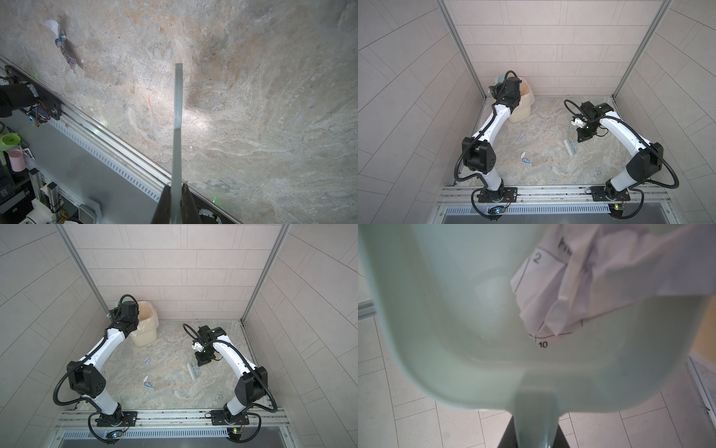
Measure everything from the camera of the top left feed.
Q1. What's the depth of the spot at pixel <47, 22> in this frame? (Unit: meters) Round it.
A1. 0.24 meters

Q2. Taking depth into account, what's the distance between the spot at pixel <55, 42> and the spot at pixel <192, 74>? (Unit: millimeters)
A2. 298 millimeters

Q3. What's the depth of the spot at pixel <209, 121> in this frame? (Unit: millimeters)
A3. 241 millimeters

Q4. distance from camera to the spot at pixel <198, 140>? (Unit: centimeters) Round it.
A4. 26 centimeters

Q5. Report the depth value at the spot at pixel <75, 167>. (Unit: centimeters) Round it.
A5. 48 centimeters

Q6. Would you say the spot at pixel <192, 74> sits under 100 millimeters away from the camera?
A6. no

